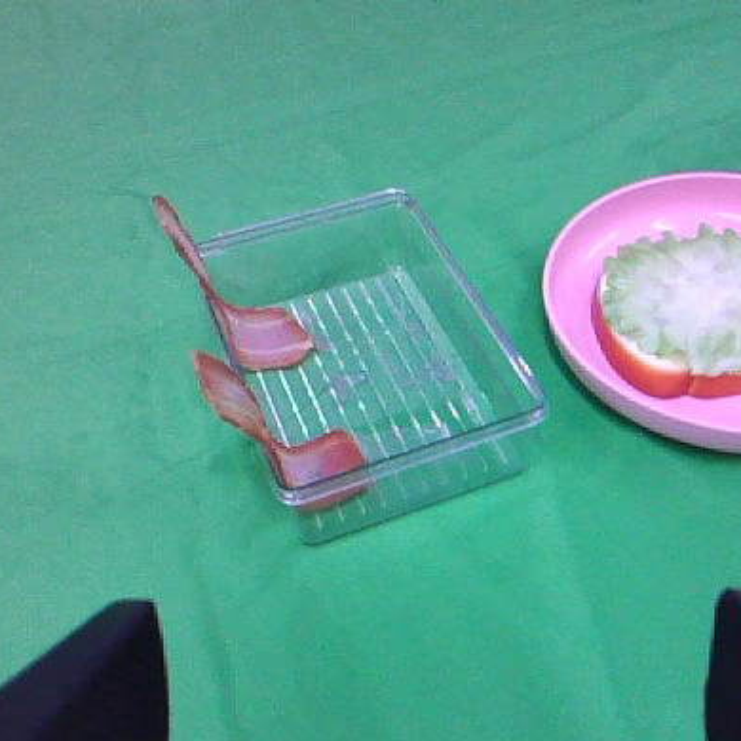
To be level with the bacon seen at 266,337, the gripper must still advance 0.416 m.
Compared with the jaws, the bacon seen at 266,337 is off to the left.
